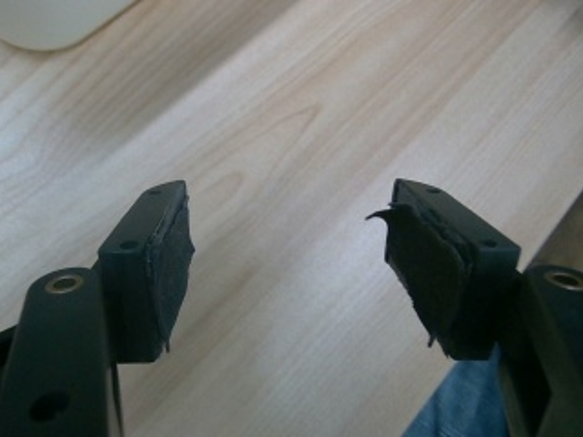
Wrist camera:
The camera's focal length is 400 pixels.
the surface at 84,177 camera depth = 15.1 centimetres
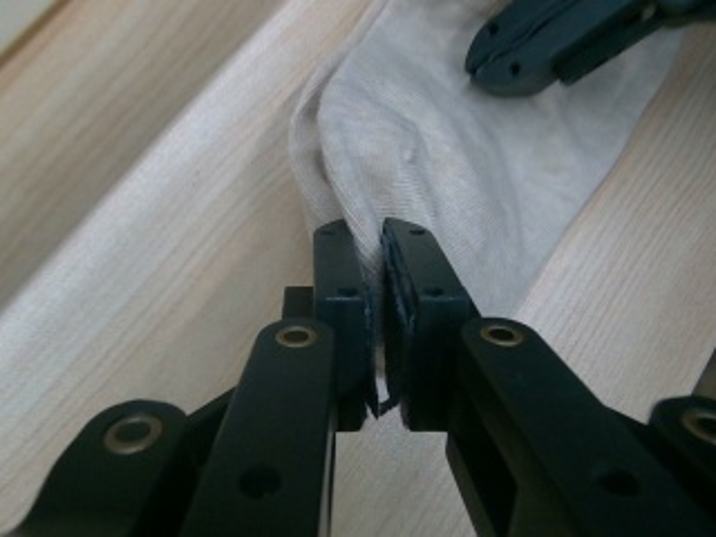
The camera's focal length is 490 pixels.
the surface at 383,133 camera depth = 11.0 centimetres
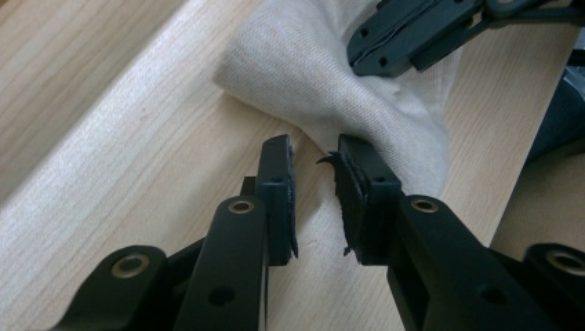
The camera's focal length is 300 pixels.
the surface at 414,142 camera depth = 8.7 centimetres
